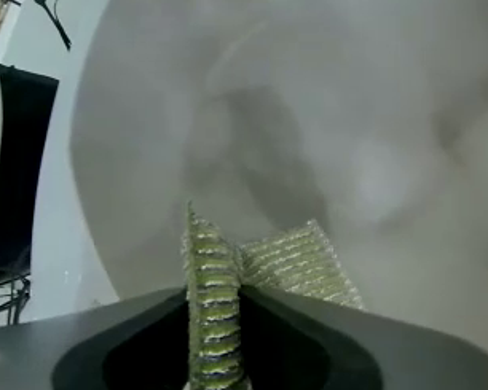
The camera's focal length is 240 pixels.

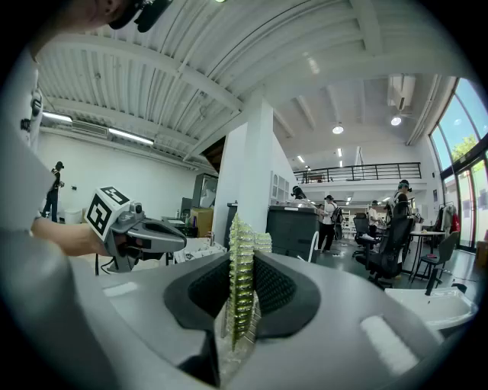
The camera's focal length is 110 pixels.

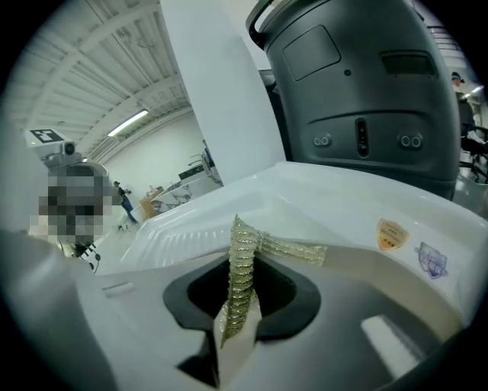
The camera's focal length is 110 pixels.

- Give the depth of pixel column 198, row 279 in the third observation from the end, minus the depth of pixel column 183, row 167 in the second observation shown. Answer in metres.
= -3.681
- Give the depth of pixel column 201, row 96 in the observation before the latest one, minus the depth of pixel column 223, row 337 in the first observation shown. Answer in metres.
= 1.276
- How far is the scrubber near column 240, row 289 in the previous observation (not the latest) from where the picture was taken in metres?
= 0.085
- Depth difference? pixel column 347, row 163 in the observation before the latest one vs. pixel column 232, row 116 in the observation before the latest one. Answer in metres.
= 2.598
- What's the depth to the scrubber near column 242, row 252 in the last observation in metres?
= 0.093
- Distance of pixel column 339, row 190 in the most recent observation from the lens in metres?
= 0.149
